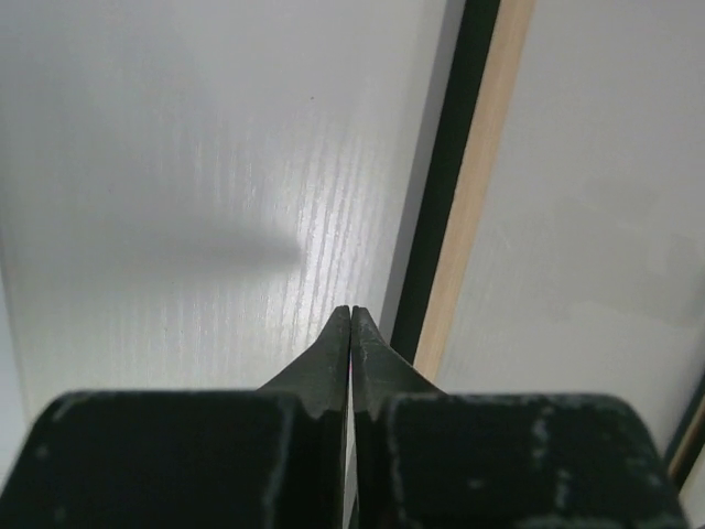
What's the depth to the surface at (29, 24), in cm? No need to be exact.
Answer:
11 centimeters.
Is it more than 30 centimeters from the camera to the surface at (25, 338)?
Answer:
No.
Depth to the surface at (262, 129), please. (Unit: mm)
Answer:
141 millimeters.
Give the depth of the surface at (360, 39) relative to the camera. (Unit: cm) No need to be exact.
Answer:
14 centimeters.
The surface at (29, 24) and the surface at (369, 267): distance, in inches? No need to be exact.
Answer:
5 inches.
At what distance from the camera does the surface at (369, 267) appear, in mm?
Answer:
176 millimeters.
